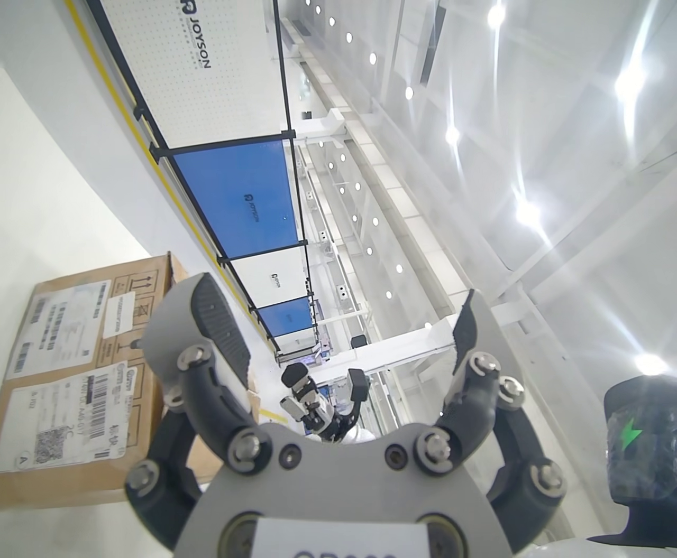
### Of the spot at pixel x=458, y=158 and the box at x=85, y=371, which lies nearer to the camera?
the box at x=85, y=371

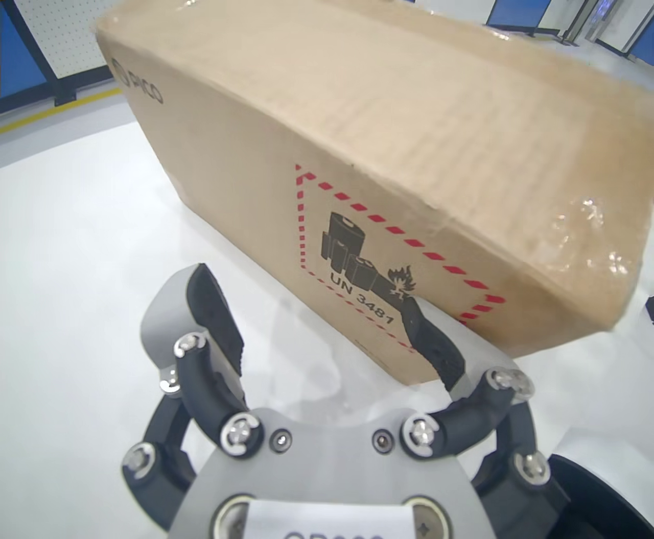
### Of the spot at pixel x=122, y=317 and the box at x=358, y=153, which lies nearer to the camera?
the box at x=358, y=153

